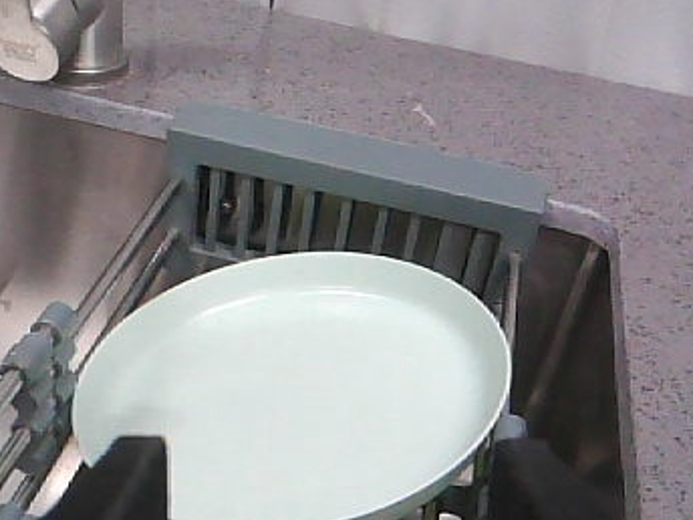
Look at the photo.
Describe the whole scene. A large, round, pale green plate lies in a grey rack with metal rods, fitted into a stainless steel sink. A speckled counter surrounds the sink, and part of a metal faucet is visible at the top left. Two dark gripper fingers reach in from the bottom of the view.
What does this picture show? A pale mint-green plate rests on a grey rack set in a kitchen sink, with dark gripper fingers at the bottom edge.
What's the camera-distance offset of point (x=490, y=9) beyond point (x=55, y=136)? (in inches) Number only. 4.6
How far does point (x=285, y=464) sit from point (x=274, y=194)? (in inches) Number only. 6.5
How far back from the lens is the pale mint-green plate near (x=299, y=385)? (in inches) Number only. 17.3
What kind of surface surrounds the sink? It is a speckled greyish-purple countertop.
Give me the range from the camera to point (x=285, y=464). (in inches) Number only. 15.6
